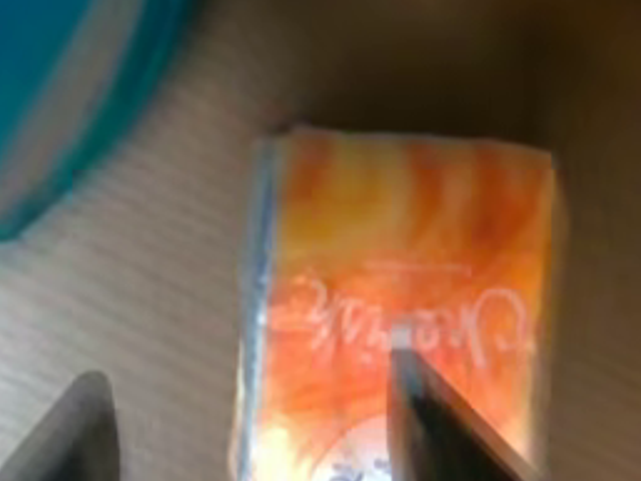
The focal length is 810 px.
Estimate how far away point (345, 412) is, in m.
0.144
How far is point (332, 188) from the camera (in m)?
0.143
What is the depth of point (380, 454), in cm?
14.4
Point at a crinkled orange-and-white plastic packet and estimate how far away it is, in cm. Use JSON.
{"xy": [400, 247], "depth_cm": 14.3}
